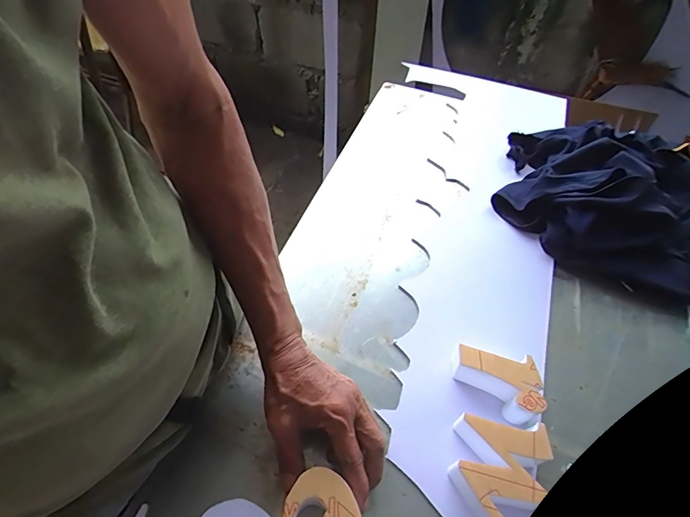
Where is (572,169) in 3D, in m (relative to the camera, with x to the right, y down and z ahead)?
(0.331, -0.129, 0.595)

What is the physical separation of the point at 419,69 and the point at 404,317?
57.5cm

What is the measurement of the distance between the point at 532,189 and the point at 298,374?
42.7 centimetres

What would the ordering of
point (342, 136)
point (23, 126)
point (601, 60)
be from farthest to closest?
point (342, 136) > point (601, 60) > point (23, 126)

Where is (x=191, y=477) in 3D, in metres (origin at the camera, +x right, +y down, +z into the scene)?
(-0.144, 0.206, 0.386)

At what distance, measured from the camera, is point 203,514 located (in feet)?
1.21

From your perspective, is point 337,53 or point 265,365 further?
point 337,53

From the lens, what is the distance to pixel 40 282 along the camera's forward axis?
0.694 feet

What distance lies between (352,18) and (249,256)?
47.75 inches

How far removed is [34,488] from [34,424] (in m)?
0.06

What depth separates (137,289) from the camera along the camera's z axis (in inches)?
10.01

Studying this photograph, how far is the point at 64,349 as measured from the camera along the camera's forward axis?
0.726 ft

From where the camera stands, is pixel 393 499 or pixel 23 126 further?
pixel 393 499

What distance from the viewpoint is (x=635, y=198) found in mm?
537

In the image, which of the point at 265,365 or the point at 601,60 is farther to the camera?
the point at 601,60

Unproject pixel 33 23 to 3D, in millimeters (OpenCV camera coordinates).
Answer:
(-138, -104, 191)

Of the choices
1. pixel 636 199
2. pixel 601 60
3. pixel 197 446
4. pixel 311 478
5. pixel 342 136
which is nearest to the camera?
pixel 311 478

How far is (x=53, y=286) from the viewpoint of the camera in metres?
0.21

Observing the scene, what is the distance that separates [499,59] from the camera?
133.7 centimetres

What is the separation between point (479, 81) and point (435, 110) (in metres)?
0.14

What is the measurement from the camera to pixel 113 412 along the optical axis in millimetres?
251

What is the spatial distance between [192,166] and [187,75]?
0.07 m

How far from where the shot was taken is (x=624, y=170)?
549 millimetres
